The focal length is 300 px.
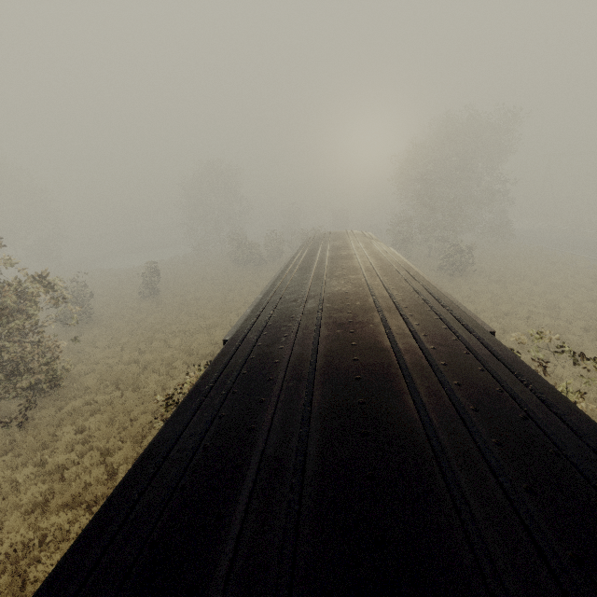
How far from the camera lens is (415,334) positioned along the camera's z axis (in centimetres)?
345

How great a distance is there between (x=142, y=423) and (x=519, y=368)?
11.3 metres

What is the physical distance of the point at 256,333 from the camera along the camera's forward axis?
4.12 metres

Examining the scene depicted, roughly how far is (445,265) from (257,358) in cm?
2703

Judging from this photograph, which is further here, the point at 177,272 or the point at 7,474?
the point at 177,272

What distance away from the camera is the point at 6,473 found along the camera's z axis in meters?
8.71

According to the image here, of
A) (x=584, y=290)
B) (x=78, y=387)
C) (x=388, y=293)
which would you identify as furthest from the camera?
(x=584, y=290)

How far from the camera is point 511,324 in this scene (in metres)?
15.9

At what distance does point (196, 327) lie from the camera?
1919 cm

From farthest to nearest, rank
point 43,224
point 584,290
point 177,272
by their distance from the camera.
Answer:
point 43,224
point 177,272
point 584,290

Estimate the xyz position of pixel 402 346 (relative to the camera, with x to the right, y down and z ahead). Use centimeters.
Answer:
(111, 51, 320)

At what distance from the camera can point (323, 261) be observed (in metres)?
8.20

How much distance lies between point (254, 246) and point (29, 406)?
91.9 feet

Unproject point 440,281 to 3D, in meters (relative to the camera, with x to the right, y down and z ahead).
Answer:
(10.98, -1.33, 23.03)

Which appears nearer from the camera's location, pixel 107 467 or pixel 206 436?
pixel 206 436

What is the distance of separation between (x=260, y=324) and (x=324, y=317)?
1.02 meters

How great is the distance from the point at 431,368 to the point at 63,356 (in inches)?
785

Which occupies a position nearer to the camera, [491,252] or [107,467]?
[107,467]

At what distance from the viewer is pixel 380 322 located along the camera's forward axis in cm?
383
